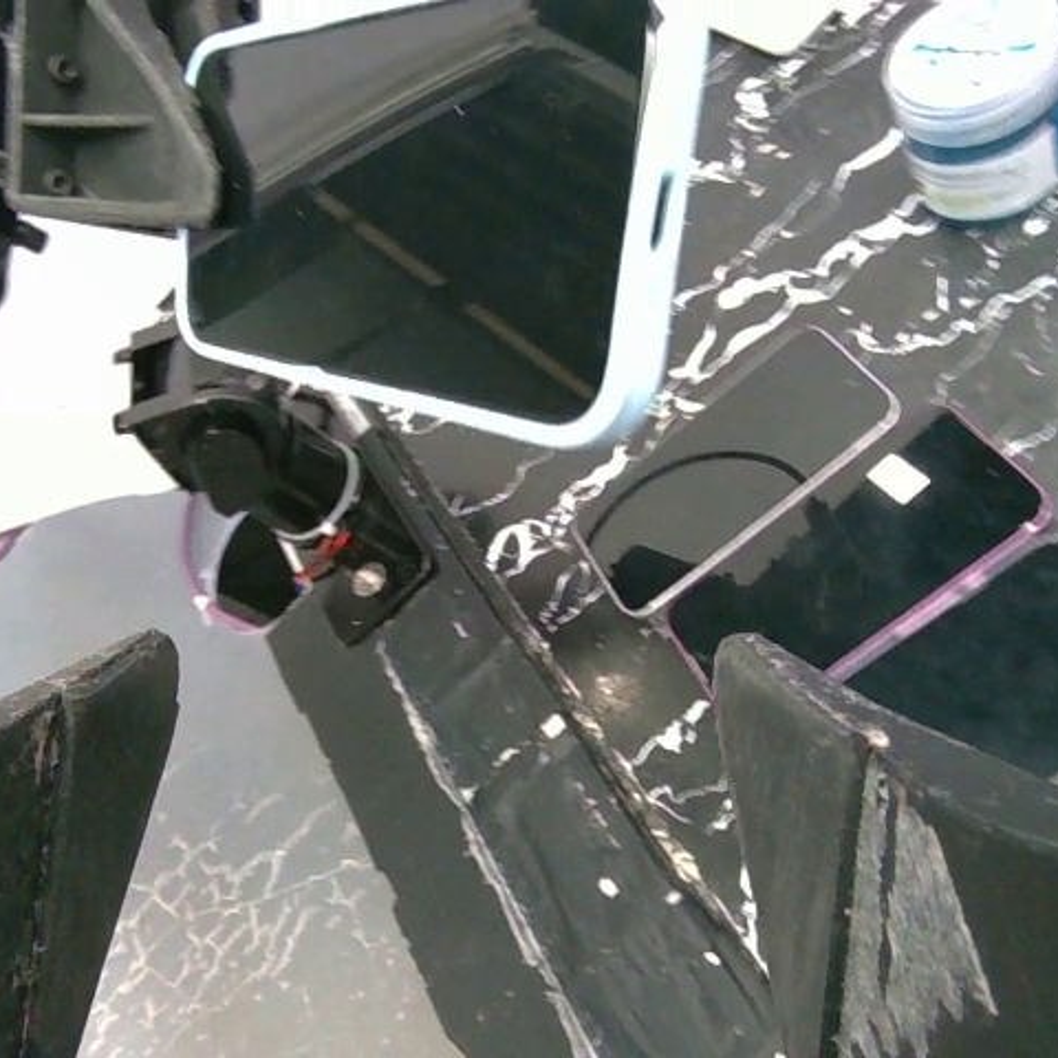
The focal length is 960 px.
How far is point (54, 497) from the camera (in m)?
0.486
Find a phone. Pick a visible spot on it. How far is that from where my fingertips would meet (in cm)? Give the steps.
Where the fingertips would meet: pixel (440, 652), depth: about 14.9 cm
Phone: pixel (913, 523), depth: about 37.2 cm
Ahead = object depth - fingertip depth = 37.2 - 14.9 = 22.3 cm
Right of the fingertips: about 17.3 cm
Down from the fingertips: about -2.4 cm
Total distance = sqrt(ahead^2 + right^2 + down^2) = sqrt(22.3^2 + 17.3^2 + (-2.4)^2) = 28.3 cm
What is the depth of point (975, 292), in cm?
40.7
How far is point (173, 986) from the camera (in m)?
0.497
